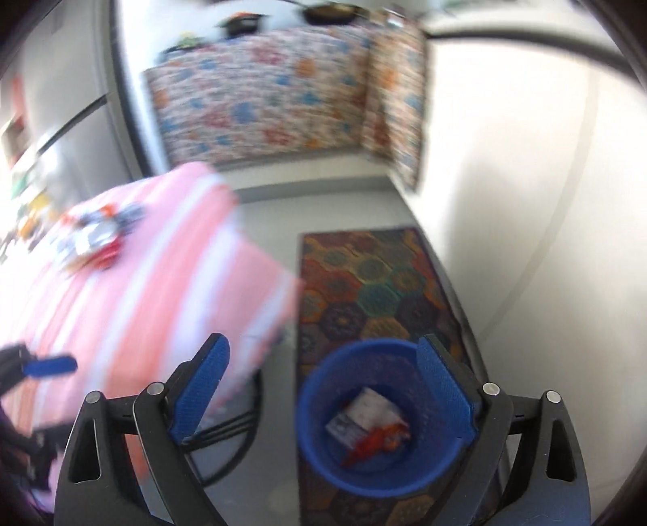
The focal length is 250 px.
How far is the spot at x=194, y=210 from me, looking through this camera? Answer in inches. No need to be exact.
About 11 in
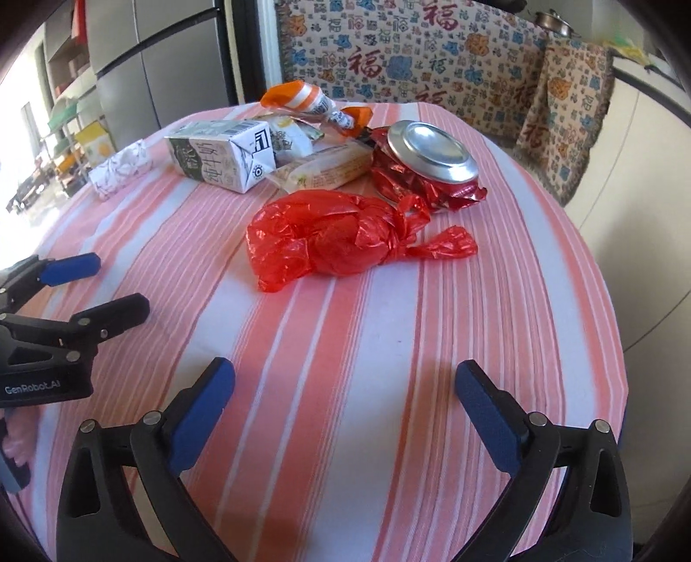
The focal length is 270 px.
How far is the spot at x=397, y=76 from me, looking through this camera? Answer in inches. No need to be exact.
About 28 in
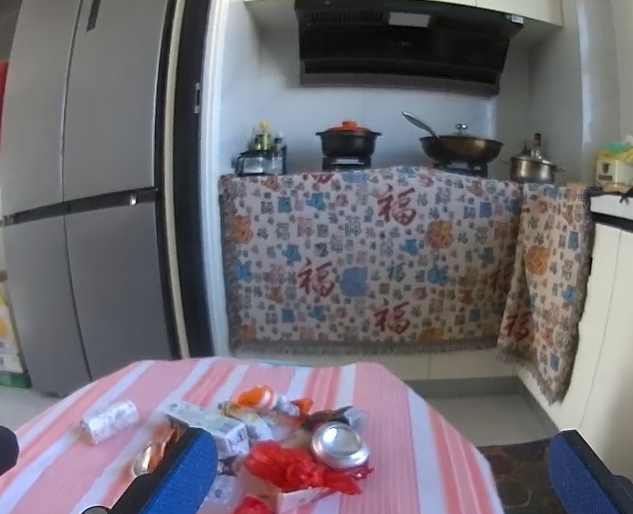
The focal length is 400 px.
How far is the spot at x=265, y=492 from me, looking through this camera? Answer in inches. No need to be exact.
About 14 in
